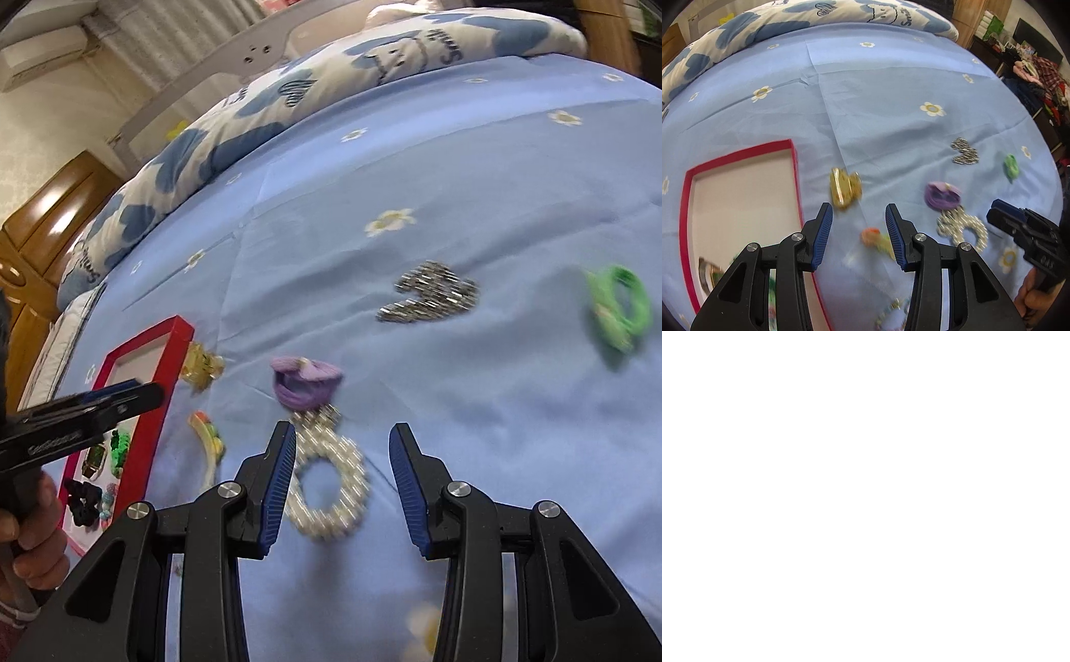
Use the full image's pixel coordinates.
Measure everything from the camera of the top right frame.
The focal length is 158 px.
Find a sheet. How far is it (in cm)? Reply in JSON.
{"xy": [878, 84], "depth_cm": 27.0}
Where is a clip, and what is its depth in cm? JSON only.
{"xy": [844, 190], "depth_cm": 15.7}
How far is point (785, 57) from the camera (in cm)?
31.4
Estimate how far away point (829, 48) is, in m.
0.342
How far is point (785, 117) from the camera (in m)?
0.217
